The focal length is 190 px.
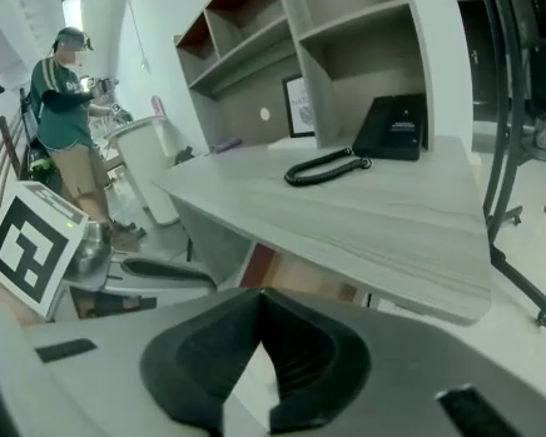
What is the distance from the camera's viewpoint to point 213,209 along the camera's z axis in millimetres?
298

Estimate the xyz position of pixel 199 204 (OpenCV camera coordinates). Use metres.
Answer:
(-0.134, -0.024, 0.330)

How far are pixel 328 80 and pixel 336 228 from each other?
0.449 metres

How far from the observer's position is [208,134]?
83.0 centimetres

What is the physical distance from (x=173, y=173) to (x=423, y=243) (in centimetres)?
77.3

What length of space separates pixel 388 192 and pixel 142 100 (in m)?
2.500

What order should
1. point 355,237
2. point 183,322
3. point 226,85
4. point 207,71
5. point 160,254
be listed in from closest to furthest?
point 183,322 → point 355,237 → point 207,71 → point 226,85 → point 160,254

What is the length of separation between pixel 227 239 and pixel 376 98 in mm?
928

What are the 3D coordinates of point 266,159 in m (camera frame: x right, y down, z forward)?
(-0.018, -0.158, 0.489)

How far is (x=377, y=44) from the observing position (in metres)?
0.300

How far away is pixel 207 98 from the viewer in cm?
76.2

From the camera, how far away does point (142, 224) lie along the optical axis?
58.50 inches

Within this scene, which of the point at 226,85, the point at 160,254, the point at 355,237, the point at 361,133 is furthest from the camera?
the point at 160,254

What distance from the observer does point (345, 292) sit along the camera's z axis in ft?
0.868

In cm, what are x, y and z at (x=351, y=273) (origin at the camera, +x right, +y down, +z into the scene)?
(6.0, 4.3, 14.0)

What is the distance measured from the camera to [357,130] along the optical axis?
0.466 m

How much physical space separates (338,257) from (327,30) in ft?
1.437

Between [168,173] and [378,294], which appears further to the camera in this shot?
[168,173]

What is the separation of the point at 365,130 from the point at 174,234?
1275 millimetres

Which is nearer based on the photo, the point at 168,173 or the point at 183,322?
the point at 183,322

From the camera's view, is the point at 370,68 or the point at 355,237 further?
the point at 370,68

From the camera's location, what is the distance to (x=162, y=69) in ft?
3.268

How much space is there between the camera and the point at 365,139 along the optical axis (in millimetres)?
312
